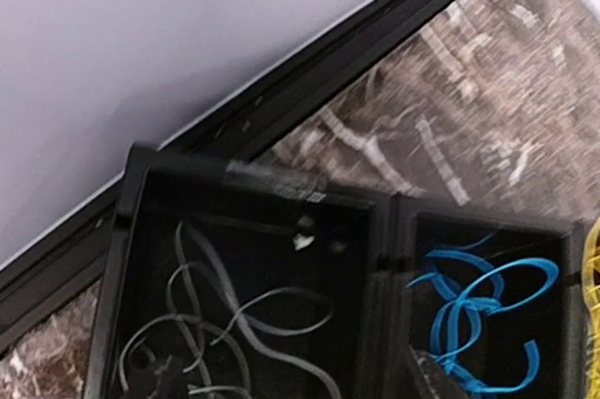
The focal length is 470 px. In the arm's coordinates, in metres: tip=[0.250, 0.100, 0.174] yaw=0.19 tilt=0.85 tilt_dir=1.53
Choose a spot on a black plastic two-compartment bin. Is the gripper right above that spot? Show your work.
Black plastic two-compartment bin: pixel (284, 233)
Where the gripper would land: (216, 341)
Offset right in the image: about 0.039 m
Offset up in the image: about 0.063 m
Image right, in the arm's axes = (cos(yaw), sin(yaw)) = (cos(0.19), sin(0.19)) = (0.982, 0.189)
Image up, in the arm's axes = (-sin(yaw), cos(yaw)) = (-0.189, 0.982)
Move = offset right * image right + offset up * image up = 0.039 * (0.982, 0.189) + 0.063 * (-0.189, 0.982) = (0.026, 0.069) m
Goal = tip + move = (0.250, 0.100) + (0.026, 0.069) = (0.276, 0.169) m
Length of the move = sqrt(0.026^2 + 0.069^2) = 0.074 m
Lined up (within 0.02 m)? 0.074 >= 0.02, so no
